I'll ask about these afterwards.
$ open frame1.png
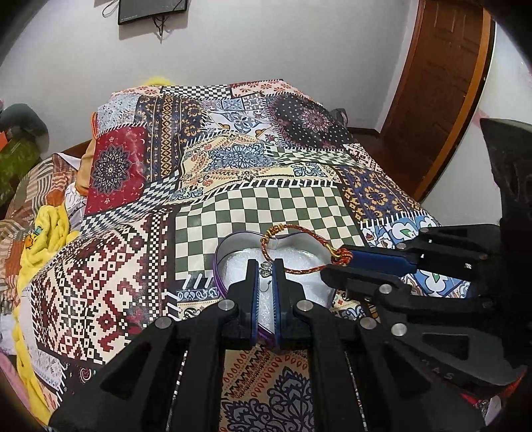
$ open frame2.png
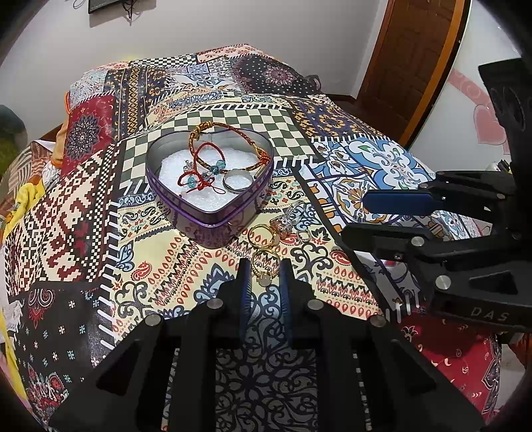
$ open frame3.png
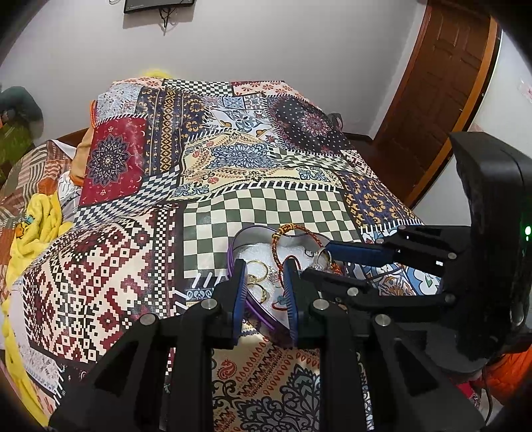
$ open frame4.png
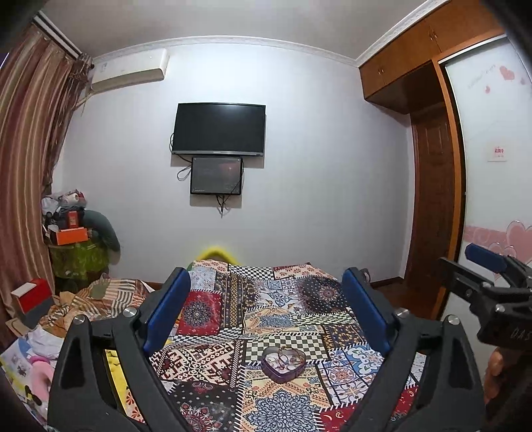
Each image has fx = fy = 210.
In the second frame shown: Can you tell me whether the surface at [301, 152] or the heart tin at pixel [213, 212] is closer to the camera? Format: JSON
{"value": "heart tin at pixel [213, 212]"}

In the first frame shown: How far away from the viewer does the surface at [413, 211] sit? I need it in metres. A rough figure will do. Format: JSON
{"value_m": 0.27}

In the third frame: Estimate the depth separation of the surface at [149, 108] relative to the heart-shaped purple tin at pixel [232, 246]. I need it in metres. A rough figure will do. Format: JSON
{"value_m": 0.23}

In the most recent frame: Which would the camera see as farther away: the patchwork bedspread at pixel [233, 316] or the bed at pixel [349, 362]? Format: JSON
{"value": "patchwork bedspread"}

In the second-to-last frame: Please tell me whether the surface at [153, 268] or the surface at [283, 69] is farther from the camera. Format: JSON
{"value": "surface at [283, 69]"}

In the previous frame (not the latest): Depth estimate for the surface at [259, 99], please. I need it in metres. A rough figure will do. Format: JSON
{"value_m": 0.59}

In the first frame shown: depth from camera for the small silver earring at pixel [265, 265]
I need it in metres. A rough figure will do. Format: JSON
{"value_m": 0.16}

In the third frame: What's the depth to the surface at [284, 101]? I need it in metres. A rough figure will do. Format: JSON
{"value_m": 0.60}

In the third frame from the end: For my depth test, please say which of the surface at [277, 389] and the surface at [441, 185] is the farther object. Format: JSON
{"value": "surface at [441, 185]"}

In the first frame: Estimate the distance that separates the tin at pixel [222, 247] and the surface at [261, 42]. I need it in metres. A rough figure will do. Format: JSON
{"value_m": 1.38}

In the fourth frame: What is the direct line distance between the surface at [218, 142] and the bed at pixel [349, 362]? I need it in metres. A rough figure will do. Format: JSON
{"value_m": 1.56}

